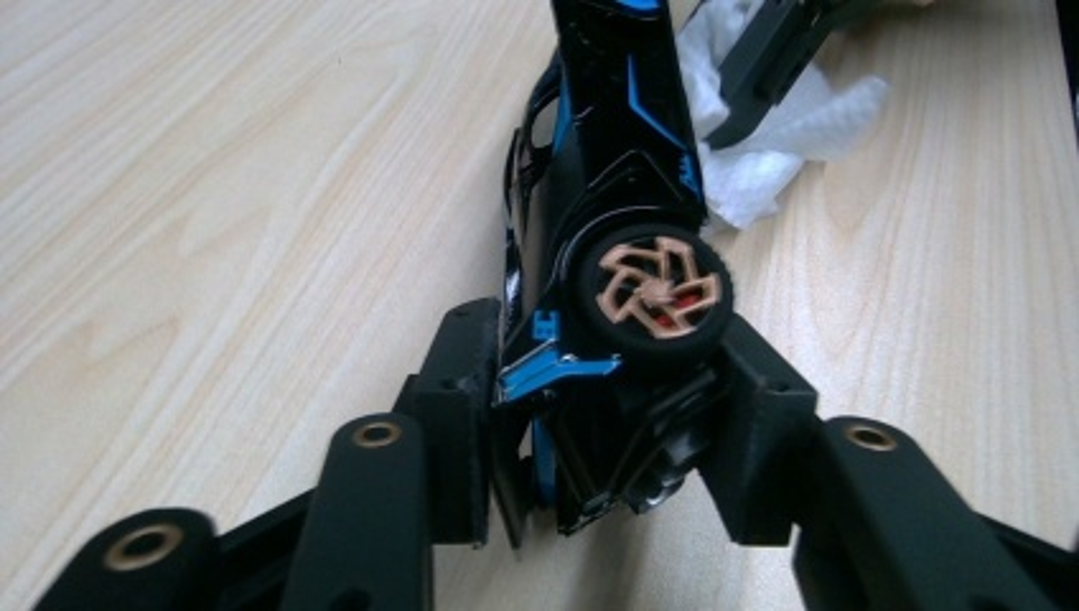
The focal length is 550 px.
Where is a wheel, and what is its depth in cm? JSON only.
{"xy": [652, 294], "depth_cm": 7.1}
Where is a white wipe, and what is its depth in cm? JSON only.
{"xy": [810, 128], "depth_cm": 14.9}
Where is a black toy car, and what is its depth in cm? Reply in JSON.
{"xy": [619, 296], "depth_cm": 7.2}
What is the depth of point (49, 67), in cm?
20.6
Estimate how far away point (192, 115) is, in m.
0.192
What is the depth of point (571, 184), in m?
0.084
